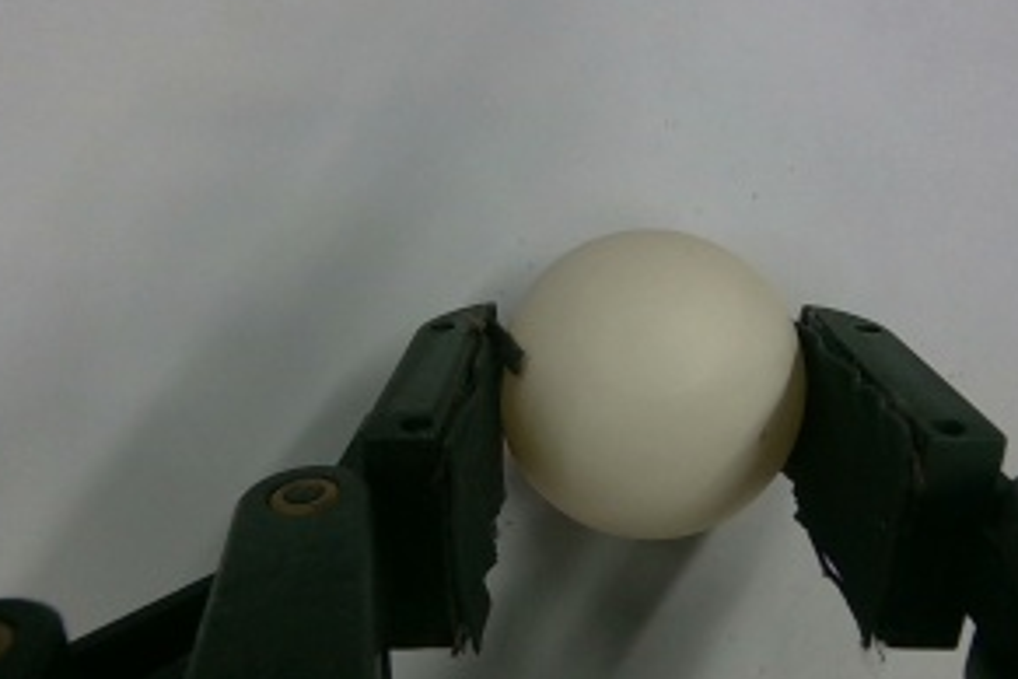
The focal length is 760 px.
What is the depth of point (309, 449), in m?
0.118
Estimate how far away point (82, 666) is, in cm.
6.1
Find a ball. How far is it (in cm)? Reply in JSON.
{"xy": [652, 404], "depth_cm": 7.5}
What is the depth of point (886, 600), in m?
0.069
